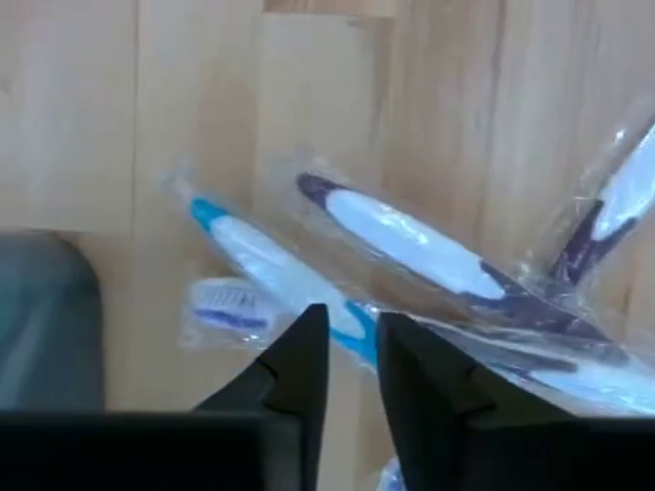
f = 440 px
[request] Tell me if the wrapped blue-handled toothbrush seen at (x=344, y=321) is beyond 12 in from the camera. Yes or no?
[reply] no
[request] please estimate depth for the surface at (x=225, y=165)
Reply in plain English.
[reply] Roughly 6.0 in from the viewpoint.
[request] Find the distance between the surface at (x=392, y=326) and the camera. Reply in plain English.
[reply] Estimated at 3.6 in.
